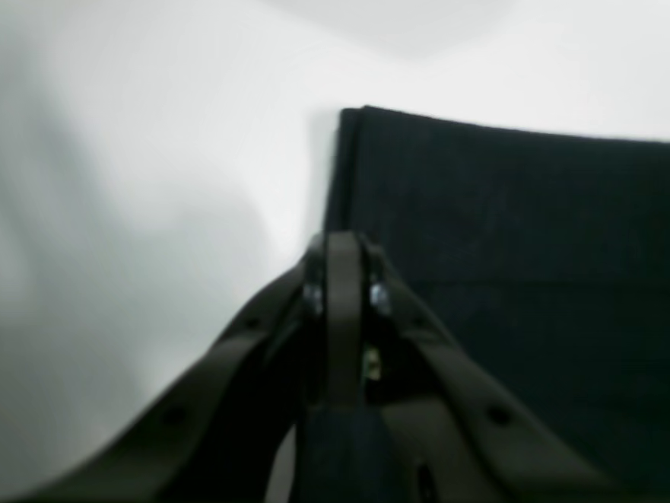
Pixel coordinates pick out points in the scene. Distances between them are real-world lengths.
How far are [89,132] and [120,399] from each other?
0.460 feet

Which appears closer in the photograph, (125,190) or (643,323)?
(643,323)

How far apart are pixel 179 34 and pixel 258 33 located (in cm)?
4.5

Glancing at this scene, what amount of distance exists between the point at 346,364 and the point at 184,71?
0.18 m

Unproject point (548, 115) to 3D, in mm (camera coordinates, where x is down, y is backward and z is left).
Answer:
(-57, -173, -89)

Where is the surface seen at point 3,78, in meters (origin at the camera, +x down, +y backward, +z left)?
(-0.099, -0.239, 0.190)

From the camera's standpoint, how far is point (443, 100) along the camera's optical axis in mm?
183

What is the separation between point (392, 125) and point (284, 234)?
6.9 cm

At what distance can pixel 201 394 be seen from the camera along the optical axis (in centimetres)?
6.6

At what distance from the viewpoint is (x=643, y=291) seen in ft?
0.51

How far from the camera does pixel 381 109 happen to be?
7.36 inches

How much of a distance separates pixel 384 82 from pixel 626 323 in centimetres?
14.2

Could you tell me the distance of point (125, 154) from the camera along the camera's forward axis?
0.708 feet

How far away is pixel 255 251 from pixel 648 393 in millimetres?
169

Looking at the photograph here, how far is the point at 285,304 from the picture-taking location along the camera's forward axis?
0.301 ft

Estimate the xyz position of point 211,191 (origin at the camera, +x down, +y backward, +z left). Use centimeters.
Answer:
(-2.9, -20.2, 6.0)

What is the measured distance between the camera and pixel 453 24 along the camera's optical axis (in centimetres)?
18.6

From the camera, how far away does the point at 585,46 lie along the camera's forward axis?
0.17 meters

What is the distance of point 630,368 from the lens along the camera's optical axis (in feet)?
0.51

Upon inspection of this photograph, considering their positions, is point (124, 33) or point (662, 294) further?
point (124, 33)
